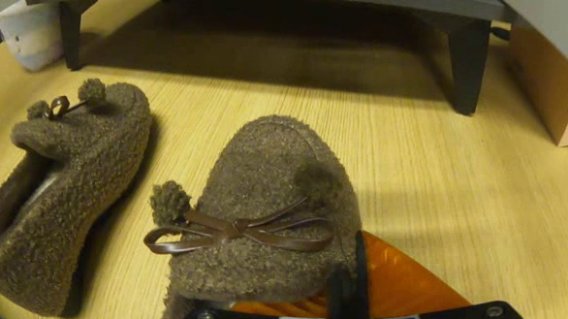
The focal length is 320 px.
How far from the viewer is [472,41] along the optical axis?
208 millimetres

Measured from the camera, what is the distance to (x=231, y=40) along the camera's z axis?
1.142 feet

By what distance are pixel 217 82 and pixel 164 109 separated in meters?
0.062

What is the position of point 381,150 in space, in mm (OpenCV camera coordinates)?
(76, -6, 234)

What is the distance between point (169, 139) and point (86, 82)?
0.093m

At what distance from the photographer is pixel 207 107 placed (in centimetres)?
26.9

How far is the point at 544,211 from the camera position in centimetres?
17.6

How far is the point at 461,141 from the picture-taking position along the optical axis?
235 mm

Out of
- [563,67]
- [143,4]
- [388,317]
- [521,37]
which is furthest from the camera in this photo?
[143,4]

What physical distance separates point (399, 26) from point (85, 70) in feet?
1.408

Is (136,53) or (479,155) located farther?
(136,53)

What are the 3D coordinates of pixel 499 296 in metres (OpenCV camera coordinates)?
(0.125, 0.110, 0.144)

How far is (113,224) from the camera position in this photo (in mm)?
192

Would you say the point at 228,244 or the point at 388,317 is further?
the point at 228,244

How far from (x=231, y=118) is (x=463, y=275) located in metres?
0.222

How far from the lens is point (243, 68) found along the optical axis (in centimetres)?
30.8

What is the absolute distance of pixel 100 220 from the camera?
19.2cm

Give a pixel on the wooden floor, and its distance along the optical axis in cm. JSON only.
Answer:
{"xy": [545, 203], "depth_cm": 18.1}
